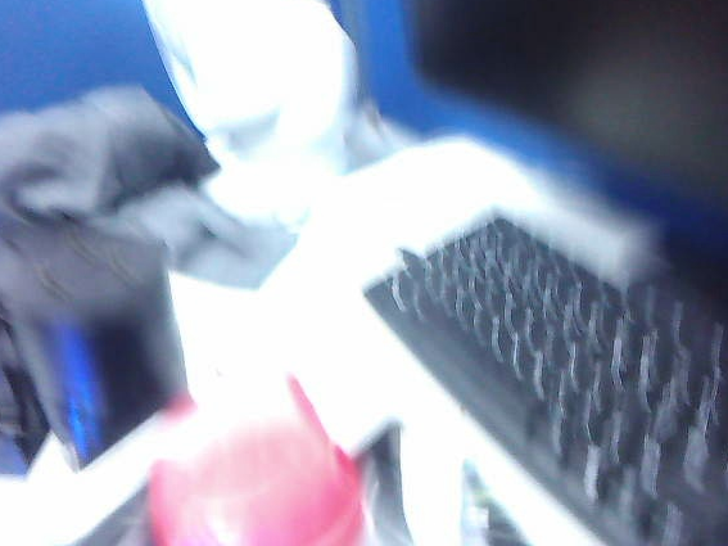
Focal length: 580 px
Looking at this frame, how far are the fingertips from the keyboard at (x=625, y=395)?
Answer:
The gap is 0.289 meters.
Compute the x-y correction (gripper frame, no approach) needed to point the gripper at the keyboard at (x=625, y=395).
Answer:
Shift 0.151 meters right and 0.170 meters down.
